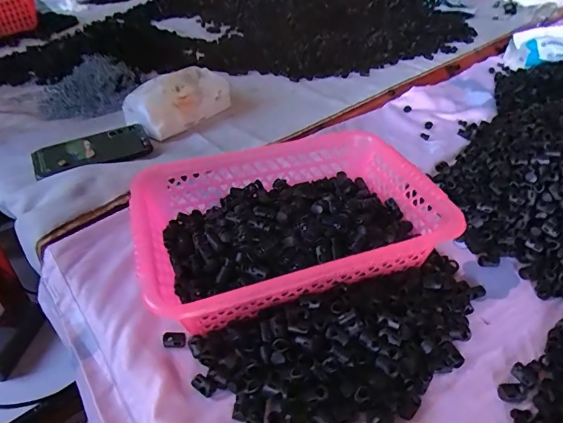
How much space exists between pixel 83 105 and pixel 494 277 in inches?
26.58

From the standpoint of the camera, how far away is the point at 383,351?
0.350 metres

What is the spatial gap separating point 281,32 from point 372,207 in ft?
2.042

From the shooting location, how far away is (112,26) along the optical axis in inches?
36.13

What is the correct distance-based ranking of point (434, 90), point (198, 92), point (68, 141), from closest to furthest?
1. point (68, 141)
2. point (198, 92)
3. point (434, 90)

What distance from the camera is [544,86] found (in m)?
0.754

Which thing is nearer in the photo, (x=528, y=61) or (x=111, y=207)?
(x=111, y=207)

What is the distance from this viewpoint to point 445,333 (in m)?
0.377

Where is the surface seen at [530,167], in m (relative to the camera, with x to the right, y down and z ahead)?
(0.301, -0.053, 0.504)

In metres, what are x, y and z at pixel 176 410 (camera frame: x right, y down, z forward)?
(-0.084, 0.159, 0.334)

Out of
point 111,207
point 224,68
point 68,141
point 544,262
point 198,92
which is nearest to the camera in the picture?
point 544,262

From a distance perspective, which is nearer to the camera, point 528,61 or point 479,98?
point 479,98

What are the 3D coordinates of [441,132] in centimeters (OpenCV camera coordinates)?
(26.5, -13.1, 68.9)

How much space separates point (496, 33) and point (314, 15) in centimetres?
52.0

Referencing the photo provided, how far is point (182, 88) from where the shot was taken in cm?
66.5

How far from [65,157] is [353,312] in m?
0.476

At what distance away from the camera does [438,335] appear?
372mm

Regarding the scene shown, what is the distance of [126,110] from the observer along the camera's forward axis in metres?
0.653

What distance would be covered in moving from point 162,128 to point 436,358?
504 millimetres

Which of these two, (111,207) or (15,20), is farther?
(15,20)

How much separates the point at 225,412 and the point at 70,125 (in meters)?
0.532

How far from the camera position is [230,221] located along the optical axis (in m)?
0.427

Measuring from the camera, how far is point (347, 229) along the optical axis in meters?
0.420
